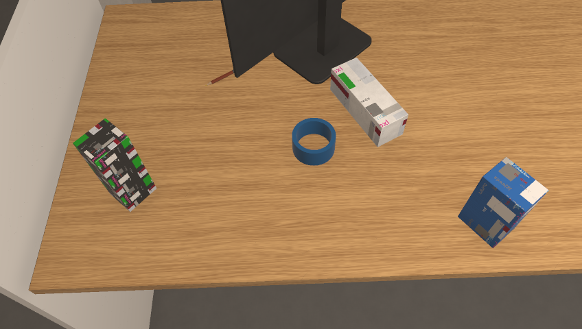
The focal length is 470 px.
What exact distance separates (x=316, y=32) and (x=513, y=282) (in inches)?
46.19

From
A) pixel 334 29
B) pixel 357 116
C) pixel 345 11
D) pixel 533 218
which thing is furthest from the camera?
pixel 345 11

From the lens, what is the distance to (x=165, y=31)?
1.264m

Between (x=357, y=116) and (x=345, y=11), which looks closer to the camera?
(x=357, y=116)

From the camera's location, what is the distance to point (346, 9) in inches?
50.80

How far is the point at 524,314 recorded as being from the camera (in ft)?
5.393

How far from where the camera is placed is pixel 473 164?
101.5 centimetres

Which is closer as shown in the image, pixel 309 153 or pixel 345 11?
pixel 309 153

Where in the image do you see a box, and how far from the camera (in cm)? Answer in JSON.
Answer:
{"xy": [368, 101], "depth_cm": 102.1}

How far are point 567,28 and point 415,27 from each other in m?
0.395

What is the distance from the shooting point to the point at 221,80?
45.86 inches

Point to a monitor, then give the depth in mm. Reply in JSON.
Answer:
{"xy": [281, 24], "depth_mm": 1021}

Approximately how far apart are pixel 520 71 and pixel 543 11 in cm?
24.3

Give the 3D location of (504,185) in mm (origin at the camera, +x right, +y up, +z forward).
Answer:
(365, -36, 804)

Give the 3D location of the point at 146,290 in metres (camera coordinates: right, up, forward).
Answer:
(-0.506, -0.444, 1.644)

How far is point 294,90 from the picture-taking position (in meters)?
1.140

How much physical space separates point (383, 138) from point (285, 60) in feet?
1.102

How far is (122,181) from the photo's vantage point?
90.0cm

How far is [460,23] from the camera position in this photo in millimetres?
1249
